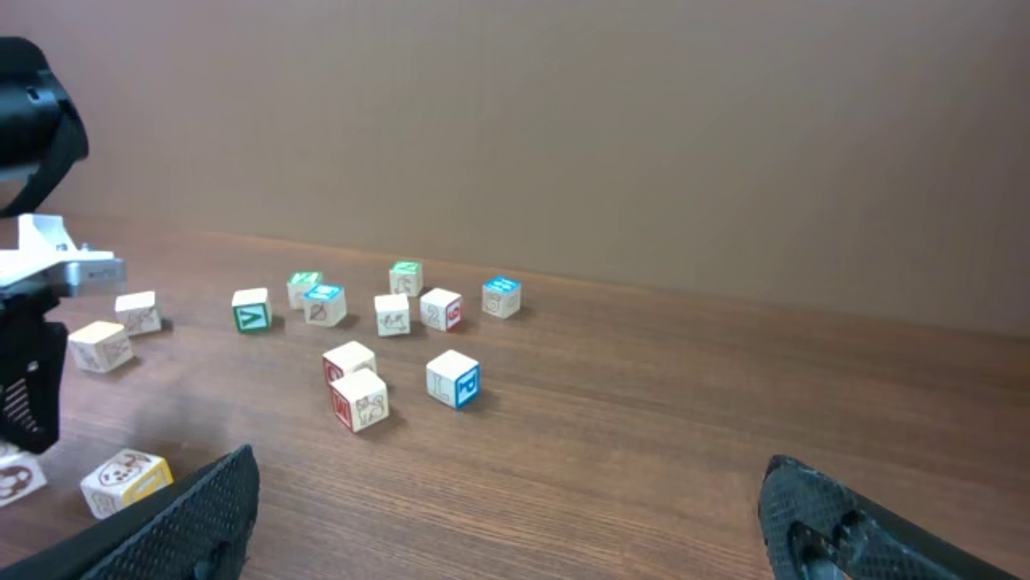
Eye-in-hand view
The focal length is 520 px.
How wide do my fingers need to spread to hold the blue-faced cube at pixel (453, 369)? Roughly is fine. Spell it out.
five centimetres
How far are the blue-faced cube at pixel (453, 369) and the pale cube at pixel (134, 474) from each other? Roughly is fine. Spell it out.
twenty centimetres
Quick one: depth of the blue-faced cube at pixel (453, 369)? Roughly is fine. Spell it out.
forty centimetres
